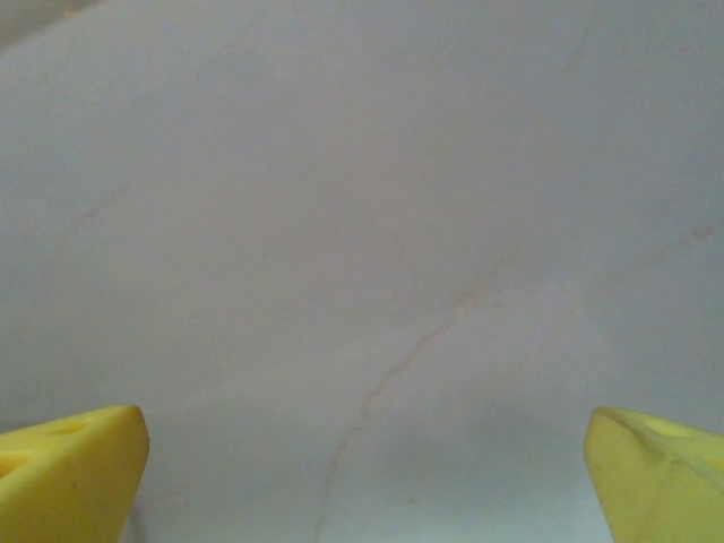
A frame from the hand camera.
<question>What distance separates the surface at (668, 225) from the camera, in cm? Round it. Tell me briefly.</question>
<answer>Close to 21 cm.</answer>
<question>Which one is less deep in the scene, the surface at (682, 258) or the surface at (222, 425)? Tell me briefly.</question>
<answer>The surface at (682, 258), by the look of it.</answer>
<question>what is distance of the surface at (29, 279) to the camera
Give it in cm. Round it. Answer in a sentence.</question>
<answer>I'd say 32 cm.</answer>
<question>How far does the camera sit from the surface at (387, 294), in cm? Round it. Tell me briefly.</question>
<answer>About 24 cm.</answer>
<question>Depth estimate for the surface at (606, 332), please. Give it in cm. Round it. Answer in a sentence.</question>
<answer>It's roughly 21 cm from the lens.</answer>
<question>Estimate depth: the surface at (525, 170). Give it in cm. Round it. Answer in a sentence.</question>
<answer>The surface at (525, 170) sits about 24 cm away.</answer>
